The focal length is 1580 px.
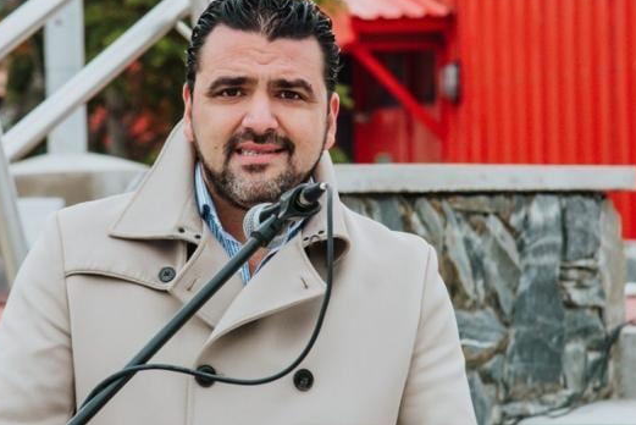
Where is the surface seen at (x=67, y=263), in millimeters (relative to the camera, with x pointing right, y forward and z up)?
(-396, 2489, -80)

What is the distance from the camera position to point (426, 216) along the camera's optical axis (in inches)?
181

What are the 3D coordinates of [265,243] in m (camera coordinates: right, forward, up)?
(-0.07, 1.96, -0.04)

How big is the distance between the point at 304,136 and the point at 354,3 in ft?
33.8

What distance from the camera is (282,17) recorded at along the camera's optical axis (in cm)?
243

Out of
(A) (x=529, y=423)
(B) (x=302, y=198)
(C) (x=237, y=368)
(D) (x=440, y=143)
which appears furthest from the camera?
(D) (x=440, y=143)

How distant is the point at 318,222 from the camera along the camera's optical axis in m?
2.42

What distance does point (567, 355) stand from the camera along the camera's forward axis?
15.9 ft

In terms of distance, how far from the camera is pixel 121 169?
7165 millimetres

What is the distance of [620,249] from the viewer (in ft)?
16.5

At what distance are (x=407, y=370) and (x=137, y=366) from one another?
0.64 meters

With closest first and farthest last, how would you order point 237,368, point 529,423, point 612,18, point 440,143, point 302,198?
point 302,198 → point 237,368 → point 529,423 → point 612,18 → point 440,143

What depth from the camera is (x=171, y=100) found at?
1158 cm

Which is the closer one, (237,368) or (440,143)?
(237,368)

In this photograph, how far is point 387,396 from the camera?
243cm

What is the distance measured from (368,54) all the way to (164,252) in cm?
1049

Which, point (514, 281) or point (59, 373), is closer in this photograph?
point (59, 373)

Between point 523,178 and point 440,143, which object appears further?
point 440,143

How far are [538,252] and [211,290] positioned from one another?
2945 millimetres

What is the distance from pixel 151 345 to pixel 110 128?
985 centimetres

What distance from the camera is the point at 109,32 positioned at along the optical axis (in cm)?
1103

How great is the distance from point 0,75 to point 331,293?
5189mm

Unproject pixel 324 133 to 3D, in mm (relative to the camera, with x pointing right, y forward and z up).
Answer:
(9, 2431, 121)
